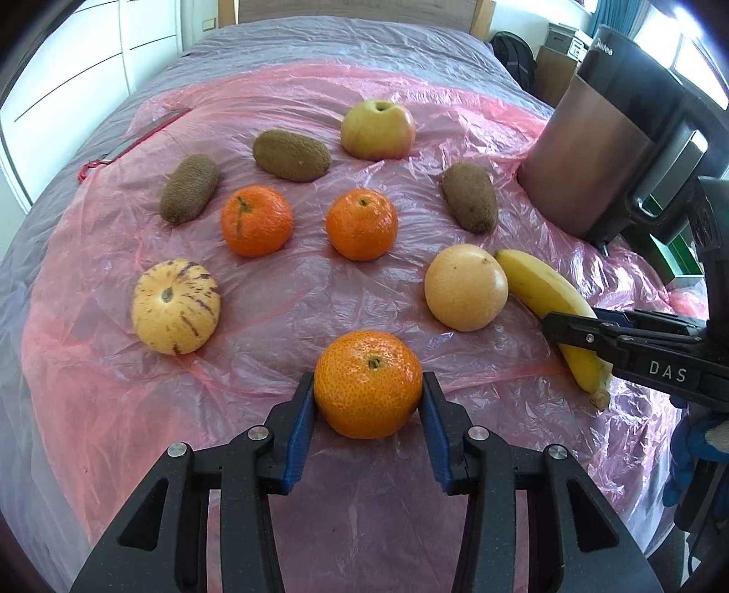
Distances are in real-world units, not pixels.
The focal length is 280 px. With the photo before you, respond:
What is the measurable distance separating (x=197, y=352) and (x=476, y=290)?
153 mm

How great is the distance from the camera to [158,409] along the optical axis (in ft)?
0.336

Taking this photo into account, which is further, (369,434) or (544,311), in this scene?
(544,311)

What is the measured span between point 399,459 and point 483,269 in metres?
0.107

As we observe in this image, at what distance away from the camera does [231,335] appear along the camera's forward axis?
0.138 m

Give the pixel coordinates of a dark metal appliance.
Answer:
(606,151)

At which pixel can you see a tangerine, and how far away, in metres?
(368, 384), 0.095 metres

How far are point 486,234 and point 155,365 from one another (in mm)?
241

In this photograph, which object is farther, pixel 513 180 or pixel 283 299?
pixel 513 180

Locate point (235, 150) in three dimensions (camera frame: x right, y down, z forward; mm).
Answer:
(-123, -149, 213)

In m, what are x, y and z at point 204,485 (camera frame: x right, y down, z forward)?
(-0.048, 0.052, 0.060)

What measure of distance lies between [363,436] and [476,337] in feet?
0.305

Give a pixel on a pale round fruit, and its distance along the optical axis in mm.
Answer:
[466,293], 145 mm

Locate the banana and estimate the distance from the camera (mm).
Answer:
(542, 292), 158 mm

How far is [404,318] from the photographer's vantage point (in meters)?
0.157

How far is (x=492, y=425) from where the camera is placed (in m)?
0.120

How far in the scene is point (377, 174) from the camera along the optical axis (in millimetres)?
208

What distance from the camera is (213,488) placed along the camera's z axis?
61 mm

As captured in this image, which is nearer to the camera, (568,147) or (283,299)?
(283,299)

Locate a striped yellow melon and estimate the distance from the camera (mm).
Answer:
(176, 313), 114 mm

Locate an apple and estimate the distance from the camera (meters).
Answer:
(378, 130), 0.209 meters

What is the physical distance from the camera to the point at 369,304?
0.156 meters

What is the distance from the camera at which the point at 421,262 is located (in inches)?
7.03
